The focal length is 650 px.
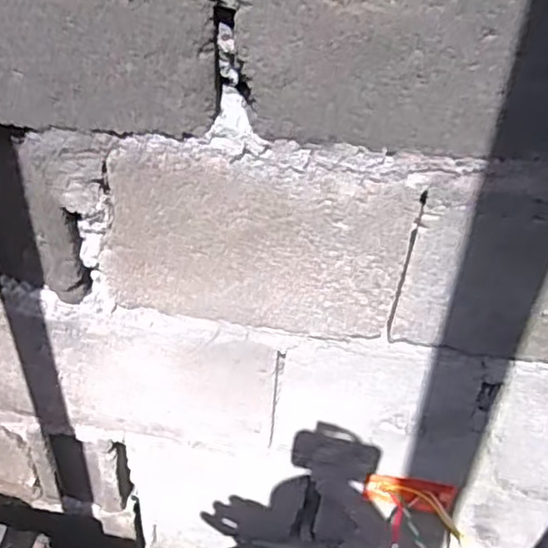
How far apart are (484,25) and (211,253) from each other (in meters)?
0.273

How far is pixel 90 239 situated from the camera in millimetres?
642

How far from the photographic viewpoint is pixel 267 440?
2.585ft

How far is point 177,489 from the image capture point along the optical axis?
2.856ft

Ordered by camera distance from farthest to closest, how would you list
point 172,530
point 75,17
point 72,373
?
point 172,530, point 72,373, point 75,17

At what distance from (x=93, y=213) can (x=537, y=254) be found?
0.390 m

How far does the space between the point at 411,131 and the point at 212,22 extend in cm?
16.9

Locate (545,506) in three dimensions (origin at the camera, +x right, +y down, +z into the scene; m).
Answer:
(0.324, 0.282, 0.801)

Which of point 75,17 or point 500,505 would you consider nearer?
point 75,17

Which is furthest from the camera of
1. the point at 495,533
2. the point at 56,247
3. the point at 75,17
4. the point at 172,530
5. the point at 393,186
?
the point at 172,530

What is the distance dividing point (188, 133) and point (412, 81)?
0.568 ft

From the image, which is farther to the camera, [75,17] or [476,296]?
[476,296]

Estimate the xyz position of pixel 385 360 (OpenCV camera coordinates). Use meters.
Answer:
(0.113, 0.091, 0.689)

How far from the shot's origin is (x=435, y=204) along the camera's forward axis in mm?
576

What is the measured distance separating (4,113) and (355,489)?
1.900 ft

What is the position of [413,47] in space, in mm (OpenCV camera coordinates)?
(92, -151, 501)

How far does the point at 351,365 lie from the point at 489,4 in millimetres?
348

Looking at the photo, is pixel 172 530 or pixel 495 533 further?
pixel 172 530

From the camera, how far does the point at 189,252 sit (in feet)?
2.039

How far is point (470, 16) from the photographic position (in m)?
0.489

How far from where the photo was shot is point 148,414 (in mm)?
777

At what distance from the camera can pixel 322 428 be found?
29.98 inches

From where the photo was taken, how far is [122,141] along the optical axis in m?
0.564
